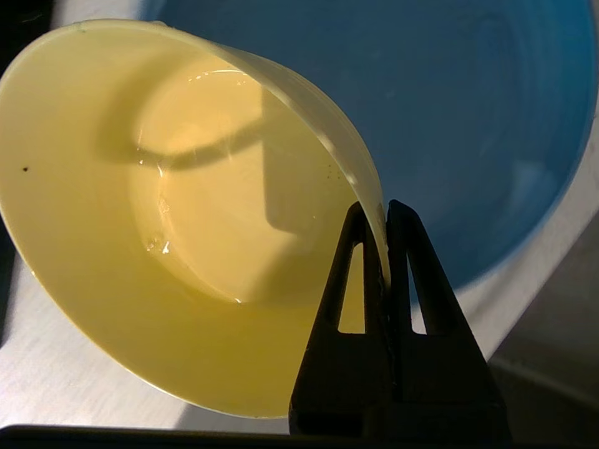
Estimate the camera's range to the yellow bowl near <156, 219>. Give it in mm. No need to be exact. 167 millimeters
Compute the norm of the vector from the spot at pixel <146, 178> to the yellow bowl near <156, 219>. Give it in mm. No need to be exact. 17 millimeters
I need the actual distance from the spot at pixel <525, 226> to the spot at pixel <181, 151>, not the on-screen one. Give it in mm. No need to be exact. 158 millimeters
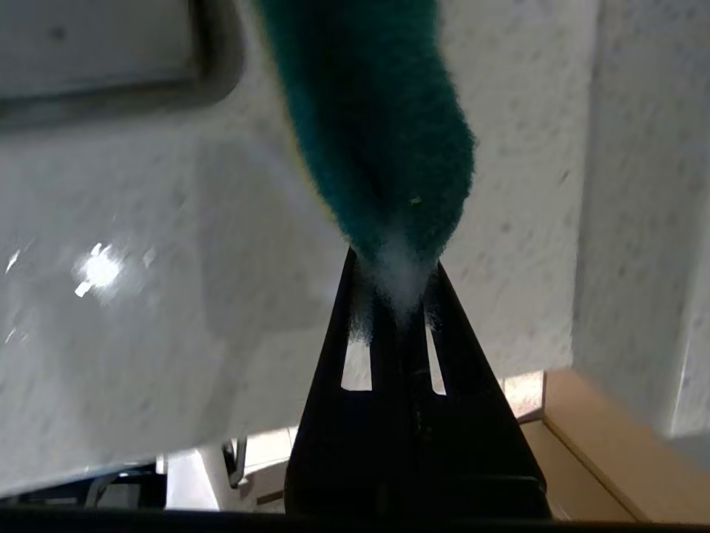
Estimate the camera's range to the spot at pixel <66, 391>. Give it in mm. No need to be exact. 124 millimeters
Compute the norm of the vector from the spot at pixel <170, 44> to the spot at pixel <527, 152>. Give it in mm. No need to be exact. 105 millimeters
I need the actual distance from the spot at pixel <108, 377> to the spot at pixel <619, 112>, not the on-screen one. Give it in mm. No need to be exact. 161 millimeters
